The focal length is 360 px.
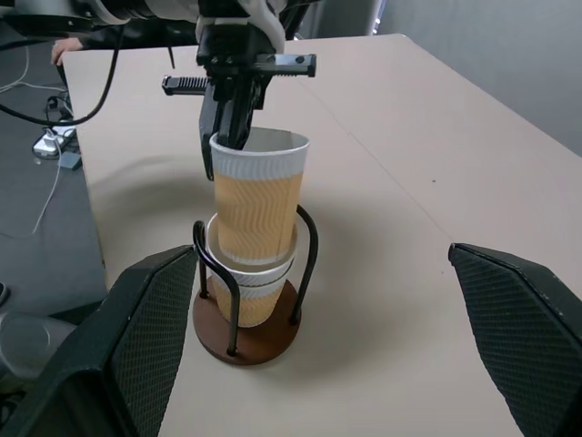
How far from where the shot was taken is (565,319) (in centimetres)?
6.3

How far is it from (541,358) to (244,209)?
0.182 metres

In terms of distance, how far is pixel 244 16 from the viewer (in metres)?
0.235

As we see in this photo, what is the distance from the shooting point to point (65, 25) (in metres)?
0.306

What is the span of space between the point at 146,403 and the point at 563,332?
77mm

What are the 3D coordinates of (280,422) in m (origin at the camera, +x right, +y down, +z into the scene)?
(-0.004, 0.166, 0.289)

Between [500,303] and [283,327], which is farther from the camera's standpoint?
[283,327]

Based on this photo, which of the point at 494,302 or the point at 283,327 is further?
the point at 283,327

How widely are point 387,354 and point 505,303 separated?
0.286 meters

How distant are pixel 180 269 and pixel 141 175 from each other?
400mm

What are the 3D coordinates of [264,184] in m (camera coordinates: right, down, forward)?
(-0.013, -0.021, 0.218)

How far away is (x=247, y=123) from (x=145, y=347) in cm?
21.6

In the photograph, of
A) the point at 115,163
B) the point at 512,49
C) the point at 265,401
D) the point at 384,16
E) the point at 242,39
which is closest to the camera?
the point at 242,39

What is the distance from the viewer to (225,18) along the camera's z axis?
0.236 meters

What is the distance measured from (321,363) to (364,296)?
8.8 centimetres

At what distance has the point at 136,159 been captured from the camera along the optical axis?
18.47 inches

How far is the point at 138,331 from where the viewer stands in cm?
6.6

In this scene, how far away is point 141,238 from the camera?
1.273ft

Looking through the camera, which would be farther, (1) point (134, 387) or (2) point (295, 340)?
(2) point (295, 340)

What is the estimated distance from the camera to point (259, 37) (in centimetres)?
24.7

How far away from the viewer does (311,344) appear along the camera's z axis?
33.4cm

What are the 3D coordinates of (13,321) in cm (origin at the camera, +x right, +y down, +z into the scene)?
(-32.6, 12.3, 42.3)

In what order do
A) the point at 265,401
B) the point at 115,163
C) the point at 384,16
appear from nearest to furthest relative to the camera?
the point at 265,401, the point at 115,163, the point at 384,16
